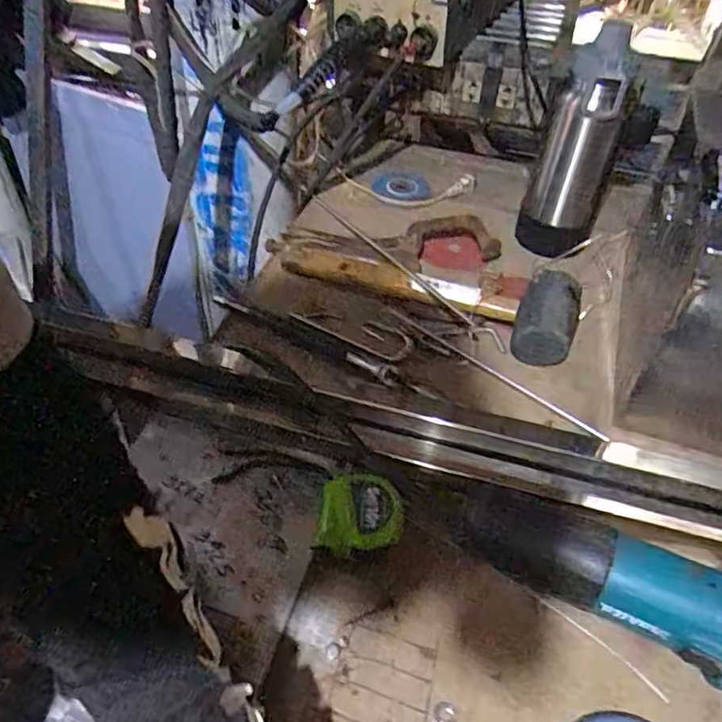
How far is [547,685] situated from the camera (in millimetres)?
409

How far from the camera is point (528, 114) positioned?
746mm

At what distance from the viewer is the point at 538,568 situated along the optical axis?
0.433 metres

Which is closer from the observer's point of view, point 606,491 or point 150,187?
point 606,491

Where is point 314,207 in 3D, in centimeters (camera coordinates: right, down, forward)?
(-6.3, -20.7, 78.4)

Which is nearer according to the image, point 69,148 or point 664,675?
point 664,675

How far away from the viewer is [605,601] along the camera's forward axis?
0.411 m

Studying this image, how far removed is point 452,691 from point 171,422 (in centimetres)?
31.4

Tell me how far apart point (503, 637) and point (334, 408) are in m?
0.219

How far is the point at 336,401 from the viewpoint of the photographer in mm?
515

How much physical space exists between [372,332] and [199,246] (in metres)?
0.561

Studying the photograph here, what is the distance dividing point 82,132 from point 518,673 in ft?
3.878

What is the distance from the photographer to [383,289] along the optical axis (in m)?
0.652

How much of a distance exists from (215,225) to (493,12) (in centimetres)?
54.2

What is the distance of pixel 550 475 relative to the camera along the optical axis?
0.498m

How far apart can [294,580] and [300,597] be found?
0.013 metres

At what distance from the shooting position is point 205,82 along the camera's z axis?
778mm

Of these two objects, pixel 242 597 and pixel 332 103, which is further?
pixel 332 103

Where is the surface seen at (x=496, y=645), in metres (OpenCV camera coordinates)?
(0.096, 0.202, 0.425)

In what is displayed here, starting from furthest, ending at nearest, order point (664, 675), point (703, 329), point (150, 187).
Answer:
point (150, 187)
point (703, 329)
point (664, 675)

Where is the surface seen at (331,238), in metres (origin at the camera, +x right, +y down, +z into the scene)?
(-0.037, -0.152, 0.720)

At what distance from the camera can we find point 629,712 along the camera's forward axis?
39.8 cm

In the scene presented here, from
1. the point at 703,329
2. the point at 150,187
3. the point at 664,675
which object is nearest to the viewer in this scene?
the point at 664,675
